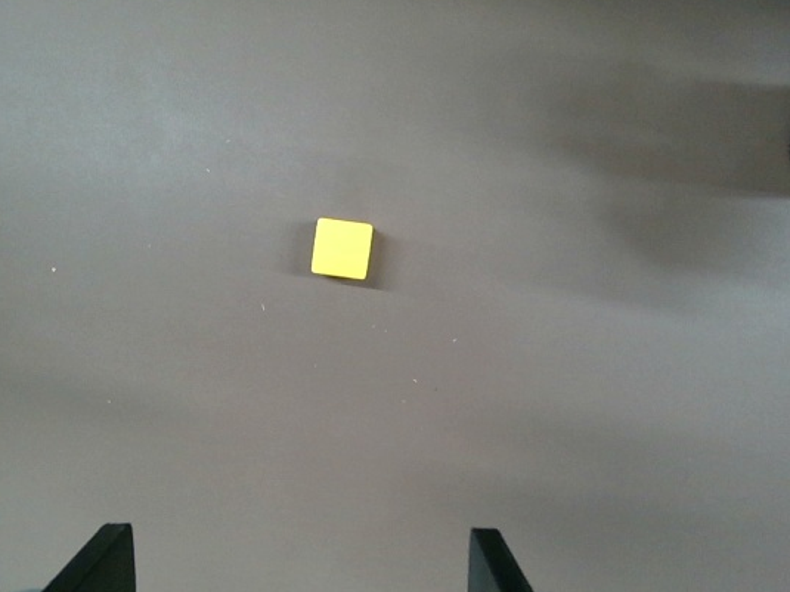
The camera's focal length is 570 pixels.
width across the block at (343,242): 4.9 cm
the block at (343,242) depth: 51.0 cm
